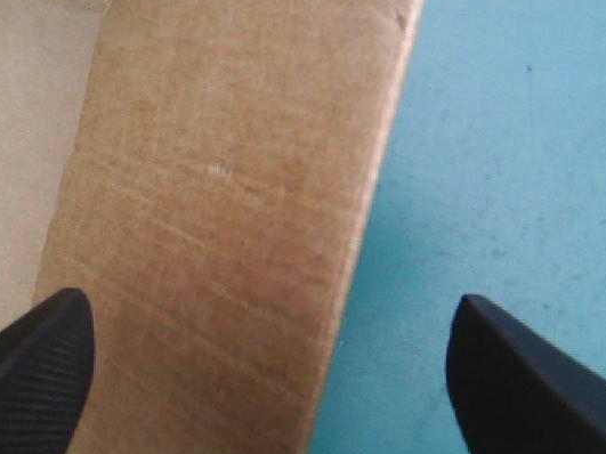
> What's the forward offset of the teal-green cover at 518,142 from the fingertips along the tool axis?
4.0 in
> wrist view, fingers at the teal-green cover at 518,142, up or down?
up
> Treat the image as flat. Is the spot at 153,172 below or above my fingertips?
above
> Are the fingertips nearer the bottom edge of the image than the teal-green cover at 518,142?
yes
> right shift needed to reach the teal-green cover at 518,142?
yes
